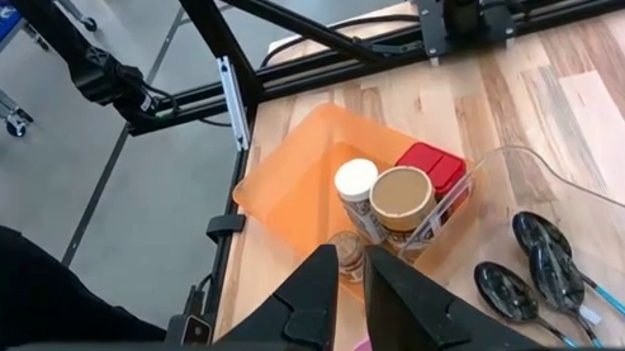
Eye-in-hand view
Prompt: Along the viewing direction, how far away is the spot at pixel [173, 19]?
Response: 343.3 centimeters

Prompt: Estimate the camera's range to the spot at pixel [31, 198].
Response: 254.7 centimeters

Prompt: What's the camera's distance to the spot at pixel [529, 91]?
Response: 54.3 centimeters

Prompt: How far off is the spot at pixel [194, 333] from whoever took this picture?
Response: 45.7 centimeters

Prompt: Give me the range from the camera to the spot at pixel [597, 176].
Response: 44.0 centimeters

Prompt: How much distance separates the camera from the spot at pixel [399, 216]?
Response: 36.6 centimeters

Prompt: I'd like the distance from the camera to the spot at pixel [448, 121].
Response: 56.2 centimeters

